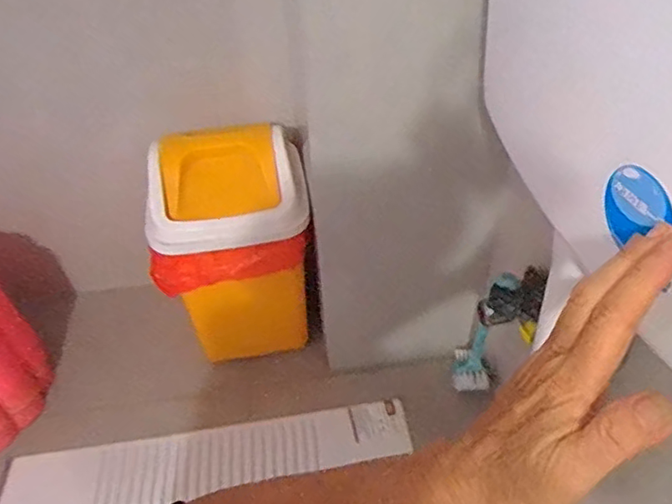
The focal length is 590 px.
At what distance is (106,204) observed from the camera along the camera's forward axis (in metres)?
1.09

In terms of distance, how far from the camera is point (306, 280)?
943 mm

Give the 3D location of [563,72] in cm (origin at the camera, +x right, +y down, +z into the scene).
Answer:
(16.5, -13.1, 42.5)

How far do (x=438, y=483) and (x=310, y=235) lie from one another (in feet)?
1.89

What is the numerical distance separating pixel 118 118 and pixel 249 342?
1.382ft

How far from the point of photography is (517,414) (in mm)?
277

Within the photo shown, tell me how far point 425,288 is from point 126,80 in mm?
561

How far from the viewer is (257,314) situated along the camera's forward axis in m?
0.99

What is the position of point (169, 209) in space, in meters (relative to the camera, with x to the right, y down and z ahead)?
(-0.219, -0.056, 0.786)

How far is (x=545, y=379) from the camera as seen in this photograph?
0.897ft

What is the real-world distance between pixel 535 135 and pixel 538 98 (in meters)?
0.03

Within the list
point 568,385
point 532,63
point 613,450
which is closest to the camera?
point 613,450

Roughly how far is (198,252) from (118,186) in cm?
37.1

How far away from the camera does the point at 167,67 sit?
3.094 ft

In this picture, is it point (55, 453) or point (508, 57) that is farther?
point (55, 453)

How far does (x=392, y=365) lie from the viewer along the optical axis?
98.4 centimetres

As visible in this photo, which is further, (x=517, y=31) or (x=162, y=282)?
(x=162, y=282)

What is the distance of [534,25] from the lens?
431 millimetres

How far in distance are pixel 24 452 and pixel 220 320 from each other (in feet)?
1.14

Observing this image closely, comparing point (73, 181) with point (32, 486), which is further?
point (73, 181)

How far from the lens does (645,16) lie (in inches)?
14.89

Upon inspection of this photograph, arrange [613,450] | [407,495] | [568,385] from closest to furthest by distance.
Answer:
1. [613,450]
2. [568,385]
3. [407,495]

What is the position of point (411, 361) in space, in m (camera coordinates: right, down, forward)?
(0.126, 0.181, 0.975)
